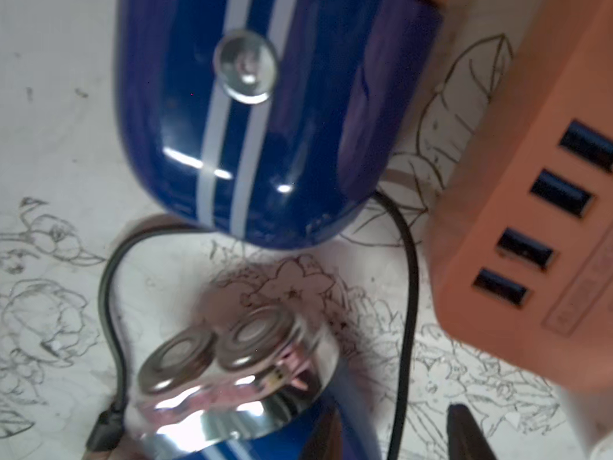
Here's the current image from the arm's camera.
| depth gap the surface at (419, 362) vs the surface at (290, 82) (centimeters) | 5.7 |
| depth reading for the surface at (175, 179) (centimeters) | 8.2 |
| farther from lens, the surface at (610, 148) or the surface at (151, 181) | surface at (151, 181) |
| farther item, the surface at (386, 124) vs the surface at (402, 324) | surface at (402, 324) |
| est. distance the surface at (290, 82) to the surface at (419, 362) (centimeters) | 9.4 |
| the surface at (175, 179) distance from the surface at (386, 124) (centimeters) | 4.2 |
